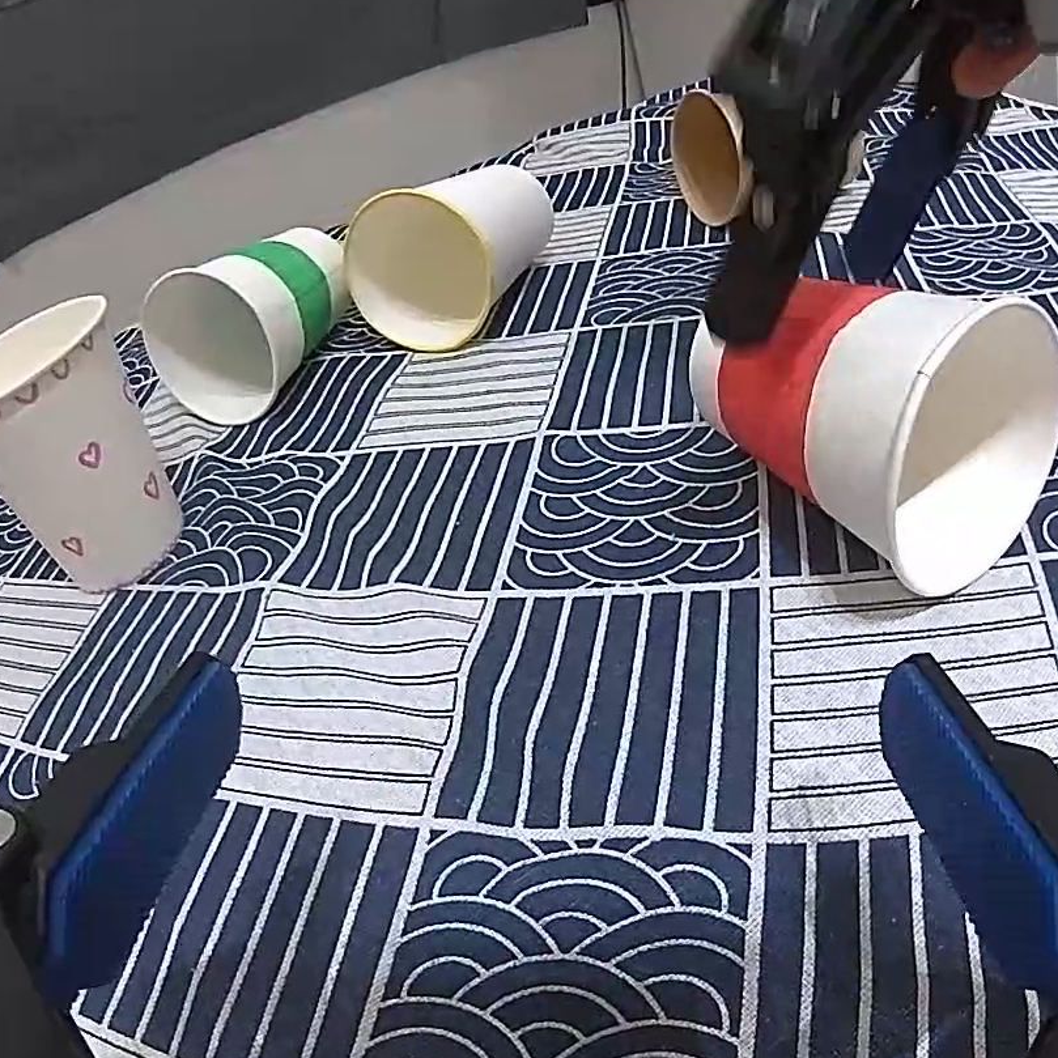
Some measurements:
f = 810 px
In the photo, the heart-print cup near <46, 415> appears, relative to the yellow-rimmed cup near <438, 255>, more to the left.
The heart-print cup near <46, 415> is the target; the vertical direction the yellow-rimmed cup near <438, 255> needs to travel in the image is down.
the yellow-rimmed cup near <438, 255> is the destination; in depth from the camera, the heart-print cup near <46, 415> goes farther
